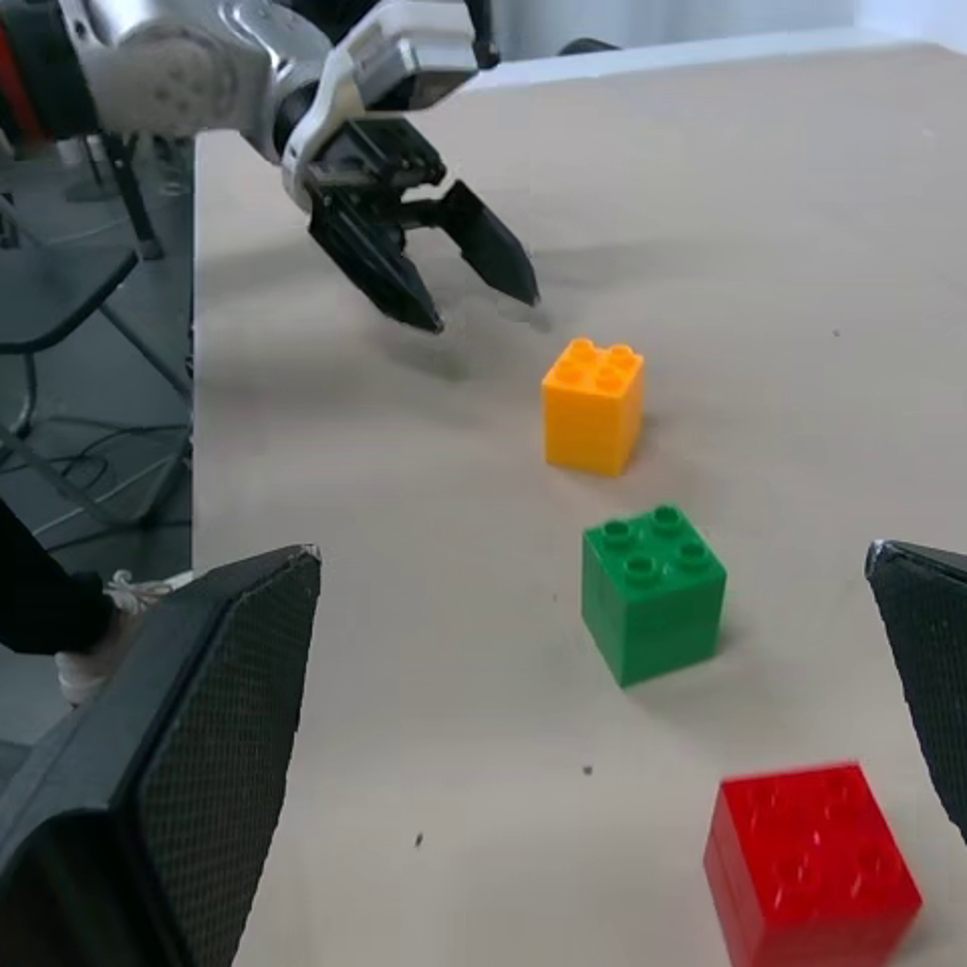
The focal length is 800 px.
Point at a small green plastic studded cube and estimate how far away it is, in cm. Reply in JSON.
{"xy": [653, 575], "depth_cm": 21.0}
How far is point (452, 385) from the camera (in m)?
0.348
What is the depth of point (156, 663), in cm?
6.6
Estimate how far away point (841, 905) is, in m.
0.150
